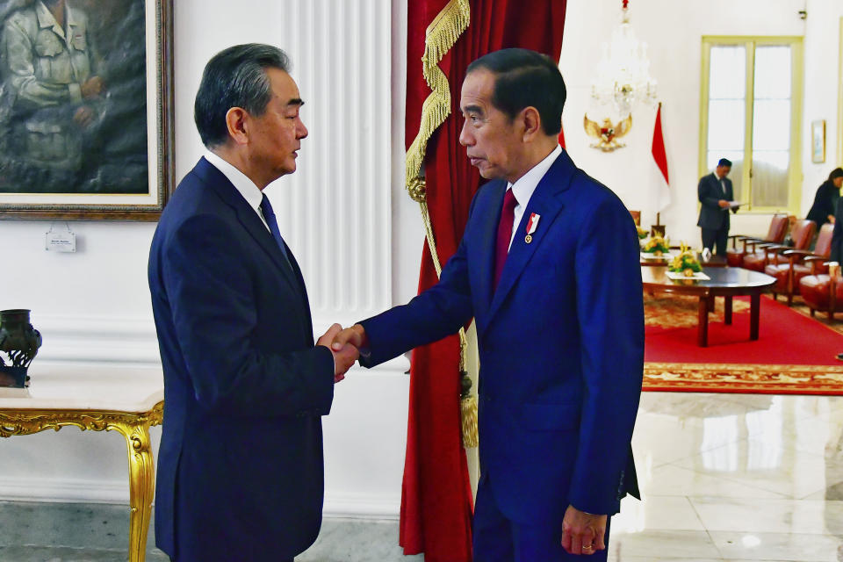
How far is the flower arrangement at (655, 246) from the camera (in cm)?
1018.8
